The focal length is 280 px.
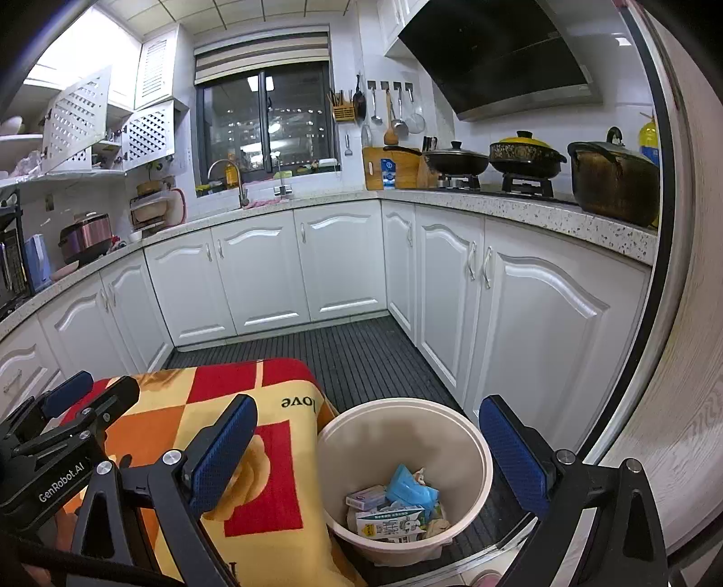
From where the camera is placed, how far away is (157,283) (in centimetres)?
128.4

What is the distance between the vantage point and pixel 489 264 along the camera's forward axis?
2.089ft

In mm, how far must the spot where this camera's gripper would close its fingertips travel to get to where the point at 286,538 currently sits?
201

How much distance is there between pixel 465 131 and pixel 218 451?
1.815 m

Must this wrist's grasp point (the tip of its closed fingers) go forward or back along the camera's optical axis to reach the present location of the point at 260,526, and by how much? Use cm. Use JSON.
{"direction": "forward", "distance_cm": 8.1}

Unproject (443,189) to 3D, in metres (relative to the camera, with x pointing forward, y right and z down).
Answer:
(0.884, 0.283, -0.466)

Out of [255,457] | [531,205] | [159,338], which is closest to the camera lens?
[255,457]

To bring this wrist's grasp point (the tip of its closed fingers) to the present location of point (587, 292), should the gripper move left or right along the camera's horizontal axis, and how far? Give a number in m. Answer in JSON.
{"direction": "right", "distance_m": 0.378}

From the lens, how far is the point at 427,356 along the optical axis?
3.800ft

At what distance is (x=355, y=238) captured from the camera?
1465 mm

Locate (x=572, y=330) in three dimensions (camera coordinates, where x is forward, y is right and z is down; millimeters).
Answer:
(405, 383, 17)

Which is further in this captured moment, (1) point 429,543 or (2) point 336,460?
(2) point 336,460

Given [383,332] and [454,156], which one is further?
[383,332]

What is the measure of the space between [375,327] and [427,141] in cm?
116.7

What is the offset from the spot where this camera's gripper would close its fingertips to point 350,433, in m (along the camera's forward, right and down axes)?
(0.318, -0.022, 0.155)

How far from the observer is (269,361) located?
47.9 cm

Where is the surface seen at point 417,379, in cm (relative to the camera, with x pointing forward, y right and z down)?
(116.1, 23.1, 25.2)

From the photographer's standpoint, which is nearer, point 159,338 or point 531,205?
point 531,205

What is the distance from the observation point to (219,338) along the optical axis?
1.529 m

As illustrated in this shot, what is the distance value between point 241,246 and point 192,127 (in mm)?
1175

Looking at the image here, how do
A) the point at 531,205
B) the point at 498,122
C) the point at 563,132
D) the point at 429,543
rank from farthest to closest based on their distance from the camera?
the point at 498,122
the point at 563,132
the point at 531,205
the point at 429,543

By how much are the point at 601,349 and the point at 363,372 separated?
1016 millimetres

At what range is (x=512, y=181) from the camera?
0.739 m

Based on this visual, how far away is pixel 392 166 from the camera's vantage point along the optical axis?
149.9cm

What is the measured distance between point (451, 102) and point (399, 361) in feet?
4.647

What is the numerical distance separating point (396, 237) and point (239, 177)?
3.861ft

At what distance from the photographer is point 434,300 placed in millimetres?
1024
